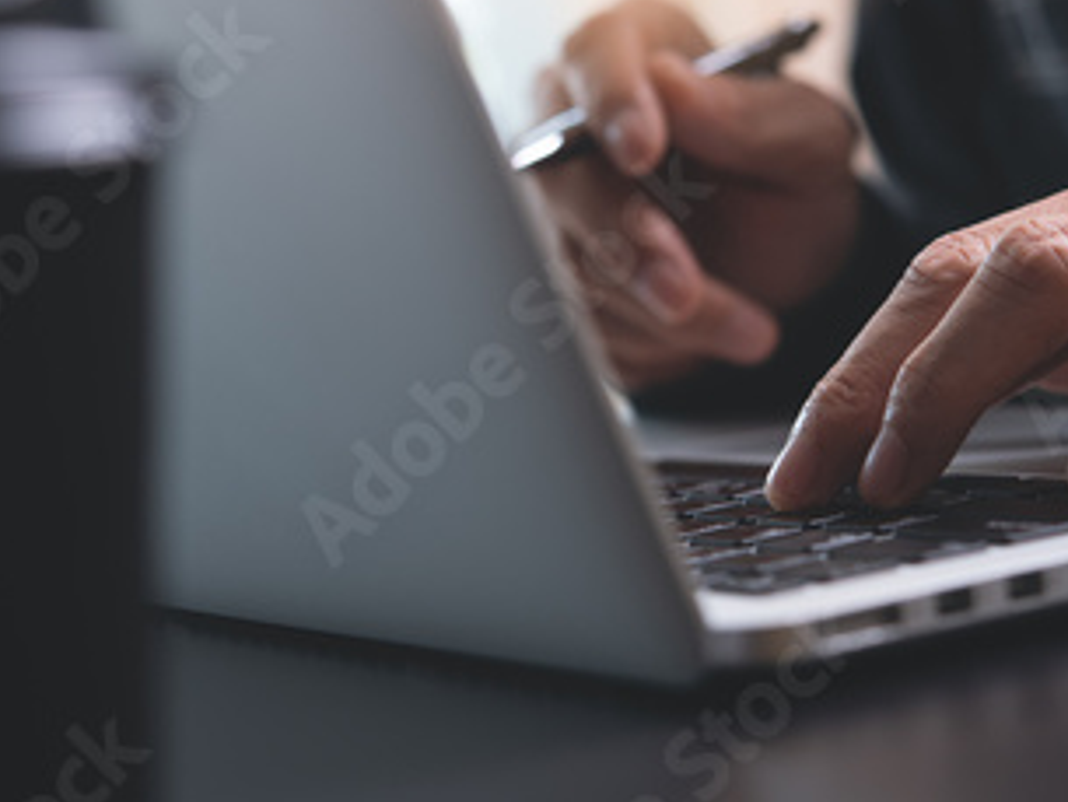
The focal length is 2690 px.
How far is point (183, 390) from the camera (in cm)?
54.4
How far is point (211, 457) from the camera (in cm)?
54.3
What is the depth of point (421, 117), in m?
0.455
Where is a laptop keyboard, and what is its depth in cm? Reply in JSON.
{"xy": [884, 537], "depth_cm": 53.4}
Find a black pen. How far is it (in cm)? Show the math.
Position in the image: (719, 61)
Opposite edges: (512, 159), (817, 26)
Apparent size = sqrt((817 - 512)^2 + (159 - 26)^2) = 333 px
True size: about 10.8 cm
Distance from the camera = focal length * true size / apparent size = 2690 * 10.8 / 333 = 87.2 cm
